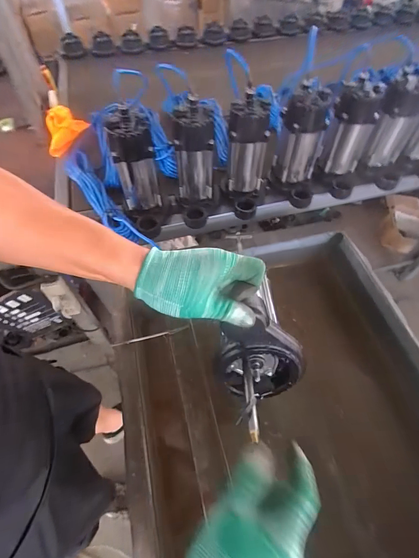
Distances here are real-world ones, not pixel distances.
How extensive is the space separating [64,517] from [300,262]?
736mm

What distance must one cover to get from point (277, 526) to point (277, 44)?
5.684 feet

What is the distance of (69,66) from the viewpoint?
3.945 ft

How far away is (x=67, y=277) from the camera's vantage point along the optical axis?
893mm

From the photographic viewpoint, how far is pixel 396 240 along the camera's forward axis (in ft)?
5.224

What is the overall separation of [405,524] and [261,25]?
1.851 meters

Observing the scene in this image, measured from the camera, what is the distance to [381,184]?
2.470 feet

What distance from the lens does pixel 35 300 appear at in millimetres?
1087

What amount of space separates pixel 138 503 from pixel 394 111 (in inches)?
37.27

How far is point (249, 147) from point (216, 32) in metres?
1.012

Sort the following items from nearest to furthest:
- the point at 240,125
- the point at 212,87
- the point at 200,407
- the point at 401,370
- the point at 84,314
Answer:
1. the point at 200,407
2. the point at 240,125
3. the point at 401,370
4. the point at 84,314
5. the point at 212,87

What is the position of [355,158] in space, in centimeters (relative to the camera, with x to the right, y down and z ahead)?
(37.9, -31.3, 74.2)

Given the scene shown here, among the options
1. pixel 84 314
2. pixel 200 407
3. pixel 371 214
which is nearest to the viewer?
pixel 200 407

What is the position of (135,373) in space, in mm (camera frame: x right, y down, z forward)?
(-139, 179, 538)

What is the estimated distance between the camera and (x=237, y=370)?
1.322 feet

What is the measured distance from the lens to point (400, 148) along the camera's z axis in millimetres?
779

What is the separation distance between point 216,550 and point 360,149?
0.817 m

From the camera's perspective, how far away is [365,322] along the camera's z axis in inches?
31.38

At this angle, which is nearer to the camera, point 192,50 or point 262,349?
point 262,349

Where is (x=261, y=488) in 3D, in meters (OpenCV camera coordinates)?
(0.046, 0.187, 0.254)

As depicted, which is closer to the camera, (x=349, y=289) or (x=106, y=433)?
(x=349, y=289)

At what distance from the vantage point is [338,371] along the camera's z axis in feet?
2.649

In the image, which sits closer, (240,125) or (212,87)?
(240,125)
